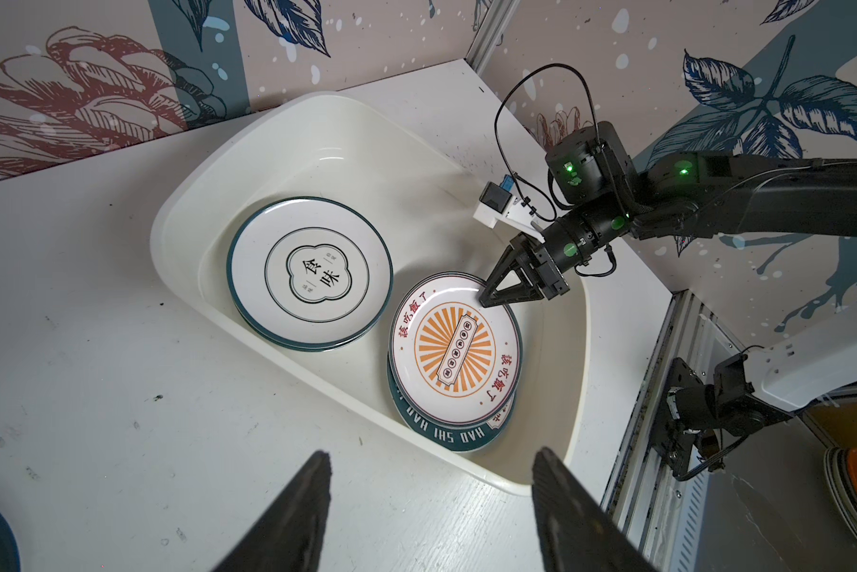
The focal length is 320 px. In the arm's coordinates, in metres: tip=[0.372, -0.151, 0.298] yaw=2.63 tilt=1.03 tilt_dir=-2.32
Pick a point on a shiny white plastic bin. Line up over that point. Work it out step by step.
Shiny white plastic bin: pixel (320, 148)
Spot straight below the gripper: (322, 475)
Offset right in the image ≈ -0.063 m
Offset up in the image ≈ 0.370 m
Image right, in the arm's axes = (cos(yaw), sin(yaw)) = (cos(2.63), sin(2.63)) = (-0.872, 0.490)
Image up, in the arm's axes = (-sin(yaw), cos(yaw)) = (-0.490, -0.872)
Move = offset right × image right + offset up × image up = -0.063 × (-0.872, 0.490) + 0.370 × (-0.490, -0.872) = (-0.126, -0.354) m
New position = tip + move = (0.372, -0.151) + (-0.126, -0.354) = (0.246, -0.505) m
Distance to move = √((-0.126)² + (-0.354)²) = 0.376 m
Lined up before moving (within 0.02 m)? 0.376 ≥ 0.02, so no
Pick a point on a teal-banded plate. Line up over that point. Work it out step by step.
Teal-banded plate: pixel (463, 439)
Spot straight below the gripper: (322, 475)
Offset right in the image ≈ 0.154 m
Offset up in the image ≈ 0.032 m
Image right, in the arm's axes = (cos(yaw), sin(yaw)) = (cos(2.63), sin(2.63)) = (-0.872, 0.490)
Image up, in the arm's axes = (-sin(yaw), cos(yaw)) = (-0.490, -0.872)
Move = offset right × image right + offset up × image up = 0.154 × (-0.872, 0.490) + 0.032 × (-0.490, -0.872) = (-0.150, 0.048) m
New position = tip + move = (0.372, -0.151) + (-0.150, 0.048) = (0.222, -0.103) m
Distance to move = √((-0.150)² + 0.048²) = 0.157 m
Lined up before moving (within 0.02 m)? 0.157 ≥ 0.02, so no
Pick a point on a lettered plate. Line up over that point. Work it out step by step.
Lettered plate: pixel (307, 257)
Spot straight below the gripper: (322, 475)
Offset right in the image ≈ -0.052 m
Offset up in the image ≈ 0.212 m
Image right, in the arm's axes = (cos(yaw), sin(yaw)) = (cos(2.63), sin(2.63)) = (-0.872, 0.490)
Image up, in the arm's axes = (-sin(yaw), cos(yaw)) = (-0.490, -0.872)
Move = offset right × image right + offset up × image up = -0.052 × (-0.872, 0.490) + 0.212 × (-0.490, -0.872) = (-0.059, -0.210) m
New position = tip + move = (0.372, -0.151) + (-0.059, -0.210) = (0.313, -0.361) m
Distance to move = √((-0.059)² + (-0.210)²) = 0.218 m
Lined up before moving (within 0.02 m)? 0.218 ≥ 0.02, so no
